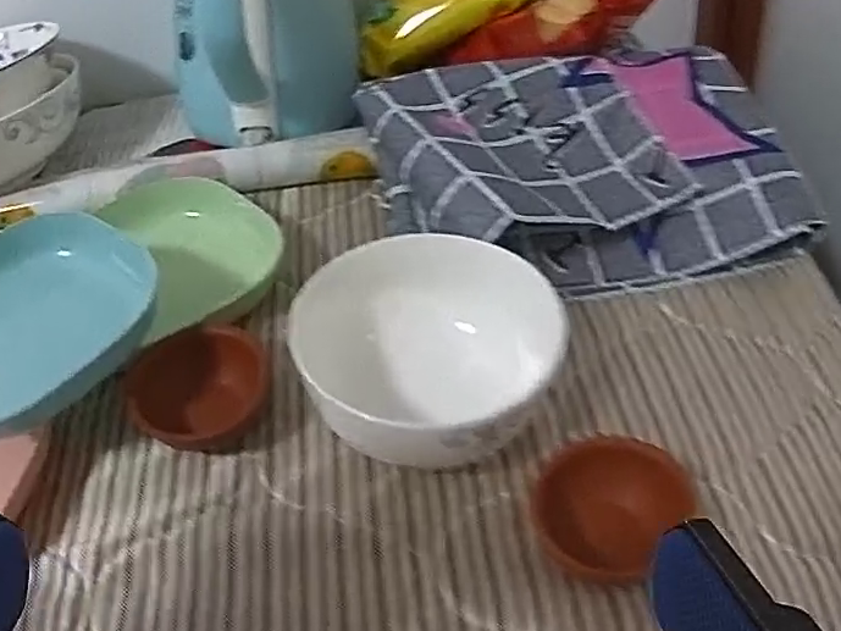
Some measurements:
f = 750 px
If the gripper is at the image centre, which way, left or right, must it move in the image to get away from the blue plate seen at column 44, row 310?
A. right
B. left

A

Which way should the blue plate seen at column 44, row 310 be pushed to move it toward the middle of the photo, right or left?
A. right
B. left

A

